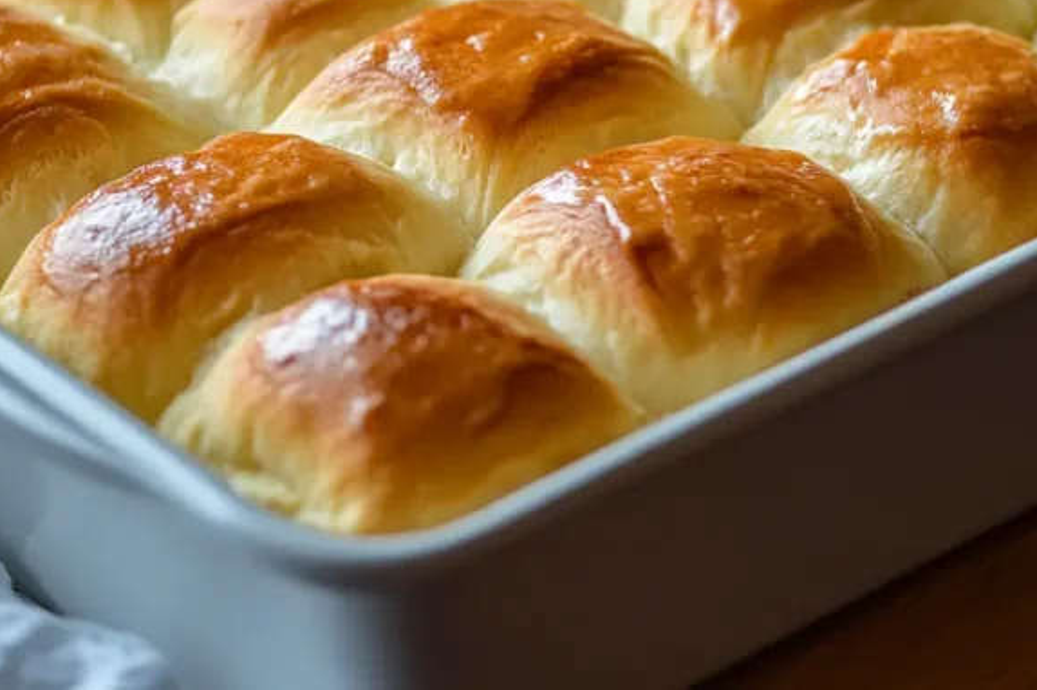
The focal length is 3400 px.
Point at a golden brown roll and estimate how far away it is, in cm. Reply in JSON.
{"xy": [394, 405], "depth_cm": 51.6}
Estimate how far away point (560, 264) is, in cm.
56.0
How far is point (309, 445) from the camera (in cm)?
51.9
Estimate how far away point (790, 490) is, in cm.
53.1
